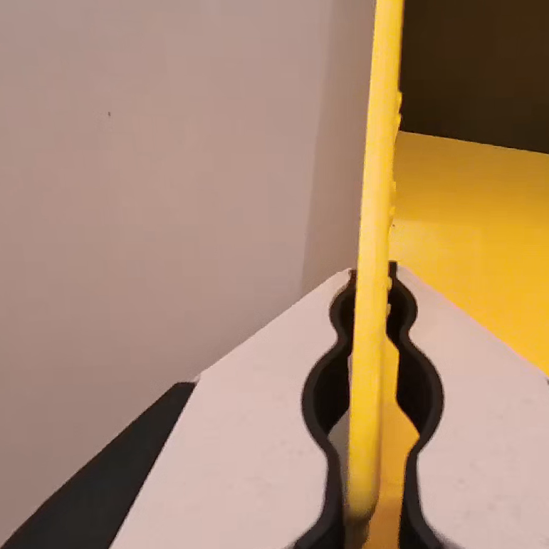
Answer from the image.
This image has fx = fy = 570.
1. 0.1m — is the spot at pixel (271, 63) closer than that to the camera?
No
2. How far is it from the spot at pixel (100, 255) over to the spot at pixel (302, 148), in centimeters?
I get 8.1cm.
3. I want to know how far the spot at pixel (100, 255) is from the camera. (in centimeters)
20.6cm, roughly.
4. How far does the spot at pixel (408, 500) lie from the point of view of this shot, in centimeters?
Somewhere near 7.1cm.
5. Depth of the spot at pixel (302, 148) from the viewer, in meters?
Depth: 0.221m.
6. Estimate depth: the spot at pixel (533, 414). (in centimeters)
Its depth is about 8.1cm.
